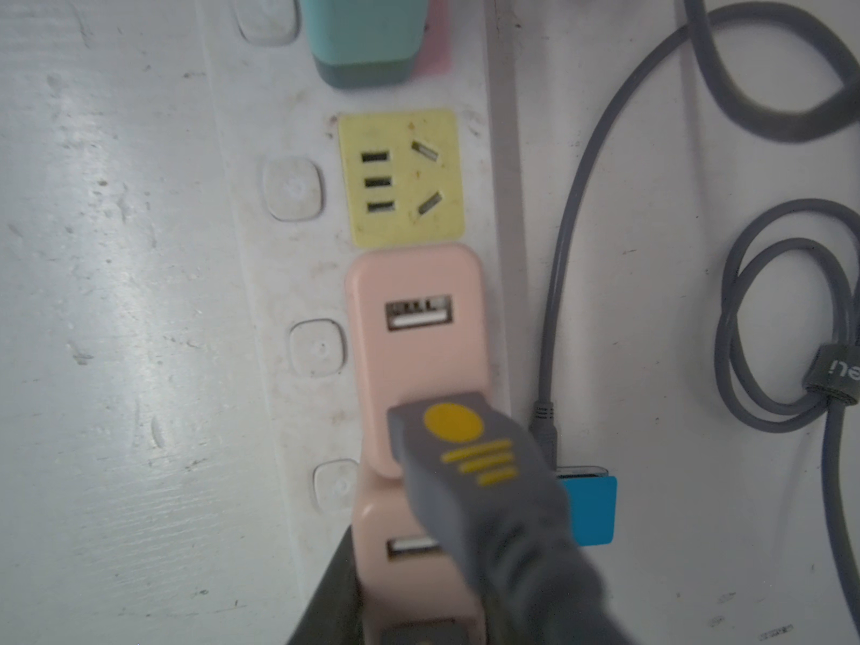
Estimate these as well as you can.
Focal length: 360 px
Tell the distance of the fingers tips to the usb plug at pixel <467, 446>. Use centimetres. approx. 4.7 centimeters
